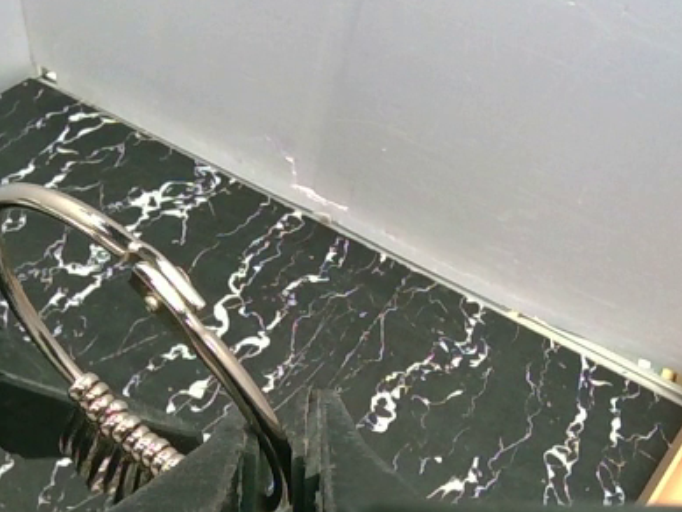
Comparing how far the spot at (116, 104) and the spot at (35, 304) are from the camera, the nearer is the spot at (35, 304).
The spot at (32, 242) appears at a camera distance of 652 millimeters.
The Euclidean distance from the spot at (335, 302) to the spot at (35, 304) measures 274 millimeters.
